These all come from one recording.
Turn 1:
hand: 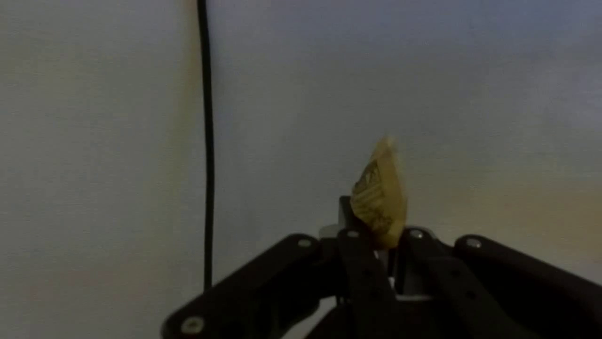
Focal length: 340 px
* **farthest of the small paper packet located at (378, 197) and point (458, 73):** point (458, 73)
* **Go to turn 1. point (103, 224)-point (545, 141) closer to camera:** point (545, 141)
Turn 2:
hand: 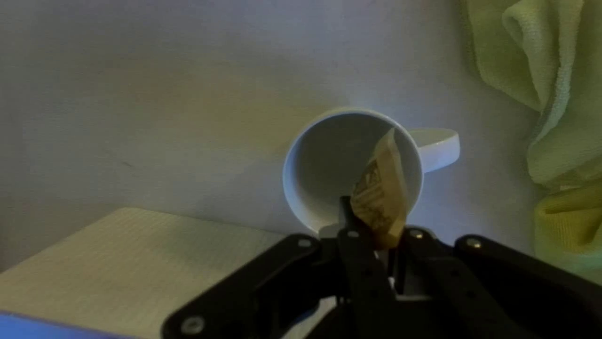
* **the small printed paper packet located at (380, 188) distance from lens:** 14.0 cm
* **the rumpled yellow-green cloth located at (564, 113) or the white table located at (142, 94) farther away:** the white table
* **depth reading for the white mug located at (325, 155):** 28.7 cm
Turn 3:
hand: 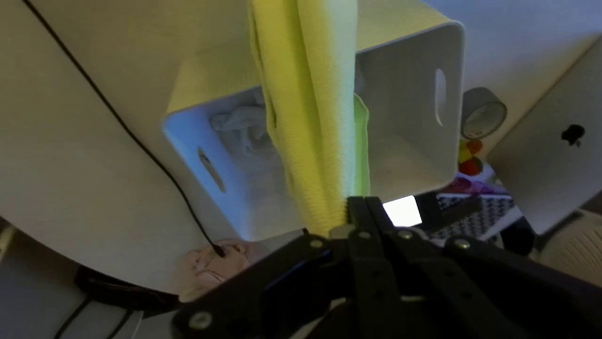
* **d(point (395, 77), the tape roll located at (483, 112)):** 21.3 cm
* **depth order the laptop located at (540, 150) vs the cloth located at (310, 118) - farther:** the laptop
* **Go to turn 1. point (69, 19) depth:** 26.0 cm
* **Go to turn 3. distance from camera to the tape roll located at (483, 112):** 67.2 cm
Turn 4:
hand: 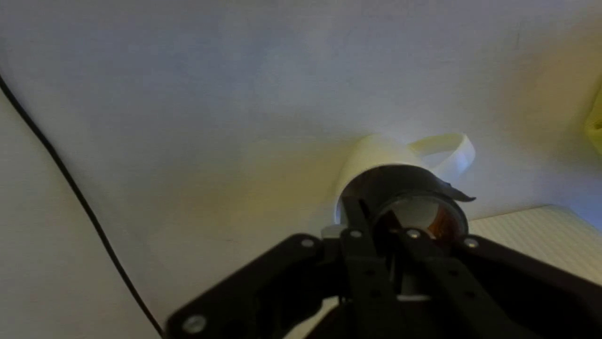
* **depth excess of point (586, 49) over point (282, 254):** 16.7 cm
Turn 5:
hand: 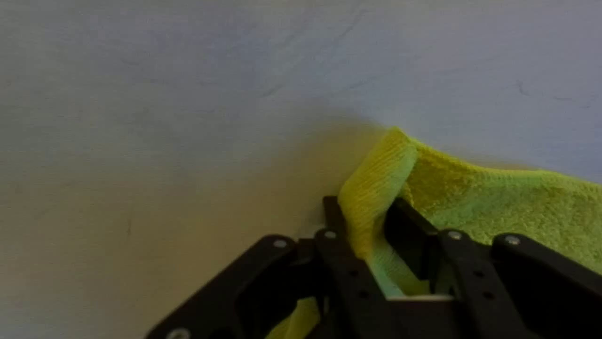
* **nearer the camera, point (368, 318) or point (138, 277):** point (368, 318)
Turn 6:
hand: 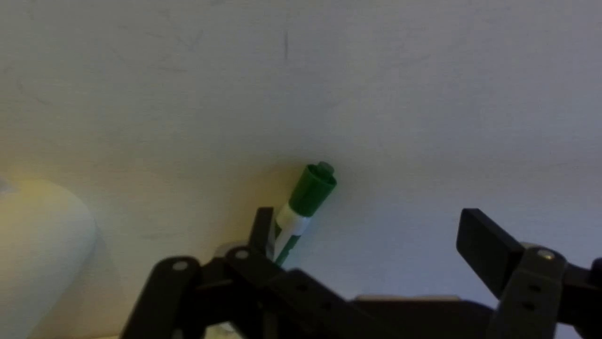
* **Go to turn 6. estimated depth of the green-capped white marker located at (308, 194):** 18.0 cm
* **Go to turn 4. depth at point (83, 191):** 40.8 cm
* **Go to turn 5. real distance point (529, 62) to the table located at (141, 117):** 18.5 cm
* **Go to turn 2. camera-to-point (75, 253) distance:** 24.6 cm
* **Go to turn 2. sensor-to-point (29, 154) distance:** 33.6 cm
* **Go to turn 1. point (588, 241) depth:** 23.8 cm
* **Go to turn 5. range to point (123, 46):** 16.1 cm
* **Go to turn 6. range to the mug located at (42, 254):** 17.0 cm
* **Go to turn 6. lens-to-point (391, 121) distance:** 17.6 cm
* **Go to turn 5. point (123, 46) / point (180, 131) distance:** 4.6 cm
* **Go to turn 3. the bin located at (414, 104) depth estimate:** 60.3 cm
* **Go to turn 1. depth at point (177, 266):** 29.3 cm
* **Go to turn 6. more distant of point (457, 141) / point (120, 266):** point (120, 266)
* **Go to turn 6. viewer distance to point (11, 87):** 18.2 cm
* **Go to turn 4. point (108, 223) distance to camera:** 42.2 cm
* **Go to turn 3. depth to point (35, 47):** 49.6 cm
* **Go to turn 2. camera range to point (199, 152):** 31.8 cm
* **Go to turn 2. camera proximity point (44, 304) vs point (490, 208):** point (44, 304)
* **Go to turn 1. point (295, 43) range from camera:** 23.9 cm
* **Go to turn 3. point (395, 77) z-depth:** 59.5 cm
